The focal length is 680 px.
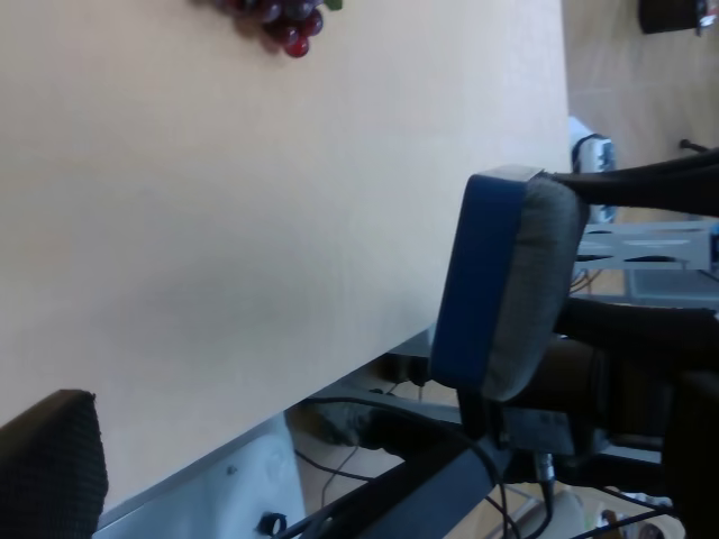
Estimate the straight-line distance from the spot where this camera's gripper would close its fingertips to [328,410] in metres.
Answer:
1.445

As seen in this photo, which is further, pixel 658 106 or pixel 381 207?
pixel 658 106

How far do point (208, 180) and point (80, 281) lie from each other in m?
0.101

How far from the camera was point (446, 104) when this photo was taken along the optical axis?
625 millimetres

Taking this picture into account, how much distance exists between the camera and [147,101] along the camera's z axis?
386mm

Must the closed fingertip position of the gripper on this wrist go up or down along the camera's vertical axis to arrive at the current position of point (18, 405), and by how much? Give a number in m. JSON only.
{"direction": "down", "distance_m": 0.038}

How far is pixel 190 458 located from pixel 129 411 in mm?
55

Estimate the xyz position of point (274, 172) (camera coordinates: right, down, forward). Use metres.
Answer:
(-0.059, -0.066, 0.463)

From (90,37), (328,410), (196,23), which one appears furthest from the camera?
(328,410)

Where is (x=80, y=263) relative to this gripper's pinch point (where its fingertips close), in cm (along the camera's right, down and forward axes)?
(-15.0, -3.2, 23.8)

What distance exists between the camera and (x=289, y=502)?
0.731m

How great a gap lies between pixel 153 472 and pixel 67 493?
310 millimetres

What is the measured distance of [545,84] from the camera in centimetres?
78.1

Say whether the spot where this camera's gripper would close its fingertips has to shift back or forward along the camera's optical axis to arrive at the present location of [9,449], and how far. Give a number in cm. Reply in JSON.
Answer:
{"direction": "back", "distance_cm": 2.5}

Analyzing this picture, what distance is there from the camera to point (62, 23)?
345 millimetres

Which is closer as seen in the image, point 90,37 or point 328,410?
point 90,37

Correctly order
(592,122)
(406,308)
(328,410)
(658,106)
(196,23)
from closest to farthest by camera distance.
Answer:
(196,23) < (406,308) < (328,410) < (592,122) < (658,106)

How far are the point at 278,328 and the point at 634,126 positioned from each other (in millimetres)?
2775

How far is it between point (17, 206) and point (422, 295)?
13.92 inches

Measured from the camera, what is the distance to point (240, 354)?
17.49 inches

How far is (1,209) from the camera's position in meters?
0.325

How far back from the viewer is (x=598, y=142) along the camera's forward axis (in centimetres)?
134.0

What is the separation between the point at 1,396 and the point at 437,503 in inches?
14.16

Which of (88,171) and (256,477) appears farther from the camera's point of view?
(256,477)

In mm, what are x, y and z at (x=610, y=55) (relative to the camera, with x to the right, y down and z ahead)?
(960, -834, 2680)

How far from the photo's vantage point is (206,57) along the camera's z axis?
417 mm

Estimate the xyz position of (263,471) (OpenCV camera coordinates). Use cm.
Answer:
(-9.9, 20.1, 69.0)
